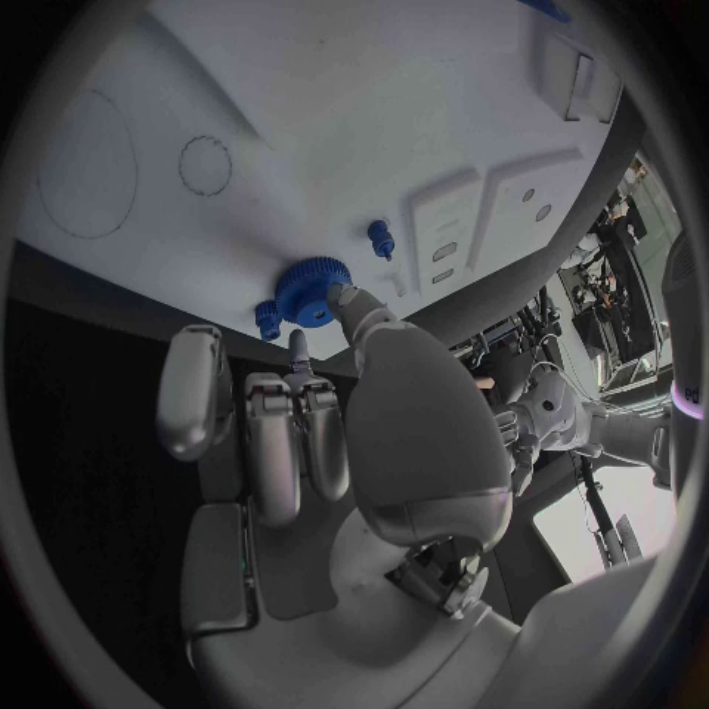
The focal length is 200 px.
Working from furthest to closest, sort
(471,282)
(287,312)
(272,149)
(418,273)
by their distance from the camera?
(471,282) > (418,273) > (287,312) > (272,149)

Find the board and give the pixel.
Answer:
(297, 90)

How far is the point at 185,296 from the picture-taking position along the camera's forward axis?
0.103 m

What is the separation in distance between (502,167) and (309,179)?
127mm

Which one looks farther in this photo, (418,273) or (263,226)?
(418,273)

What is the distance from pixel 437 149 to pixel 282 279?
0.375 ft

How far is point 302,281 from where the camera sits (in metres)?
0.126

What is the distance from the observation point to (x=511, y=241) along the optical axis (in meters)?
0.161

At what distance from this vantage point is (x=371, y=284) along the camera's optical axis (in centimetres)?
17.5

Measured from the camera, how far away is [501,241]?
0.156 meters

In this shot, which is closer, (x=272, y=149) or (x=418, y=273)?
(x=272, y=149)

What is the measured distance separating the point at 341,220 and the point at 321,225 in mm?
12

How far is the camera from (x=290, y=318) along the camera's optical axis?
0.494 ft

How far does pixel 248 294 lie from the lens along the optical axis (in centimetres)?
13.0

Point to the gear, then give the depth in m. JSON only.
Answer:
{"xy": [312, 291], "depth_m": 0.134}

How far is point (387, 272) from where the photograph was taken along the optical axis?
0.543 ft

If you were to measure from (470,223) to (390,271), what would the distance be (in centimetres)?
7.5

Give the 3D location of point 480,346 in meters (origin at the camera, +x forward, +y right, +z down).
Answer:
(1.317, 0.997, -0.048)

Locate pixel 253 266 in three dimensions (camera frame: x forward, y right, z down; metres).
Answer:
(0.112, -0.060, -0.044)
